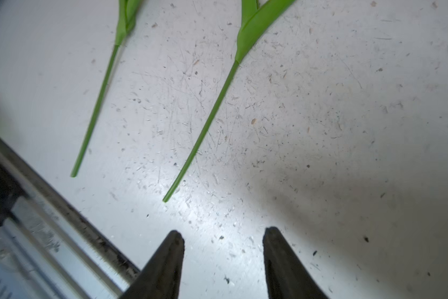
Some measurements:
**Question:** How far past the fingertips, in the pointing direction, is the stem near <236, 64> in cm? Use a full sentence.
**Answer:** The approach-axis offset between the TCP and the stem near <236, 64> is 15.4 centimeters.

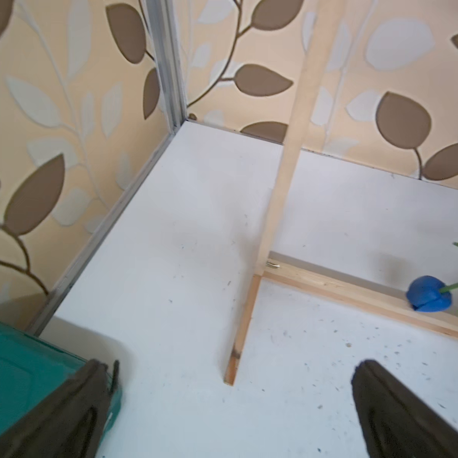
**Question:** How far past the fingertips, in the pointing direction, is the blue tulip near <426, 298> in cm? Use a full sentence.
**Answer:** The approach-axis offset between the TCP and the blue tulip near <426, 298> is 15.9 centimeters.

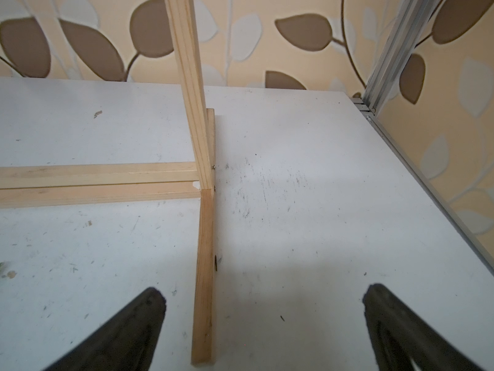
**Question:** How far past the fingertips, in the pointing direction, is the stem near <364, 84> in cm? Use a full sentence.
**Answer:** The approach-axis offset between the TCP and the stem near <364, 84> is 39.4 centimeters.

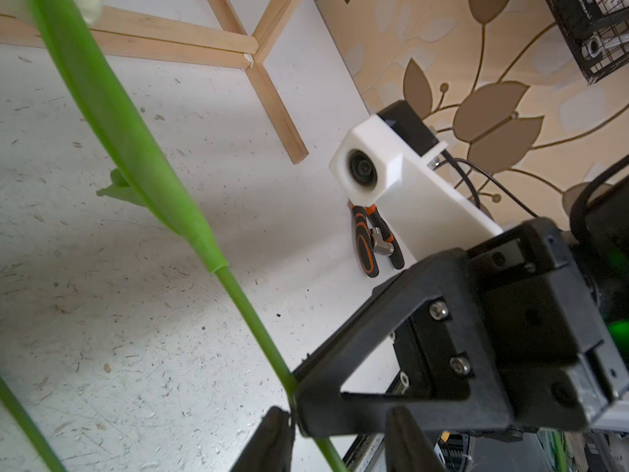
**Question:** How far past the fingertips, in the pointing direction, is the pliers near <374, 241> in cm? Use a full sentence.
**Answer:** The approach-axis offset between the TCP and the pliers near <374, 241> is 32.8 centimeters.

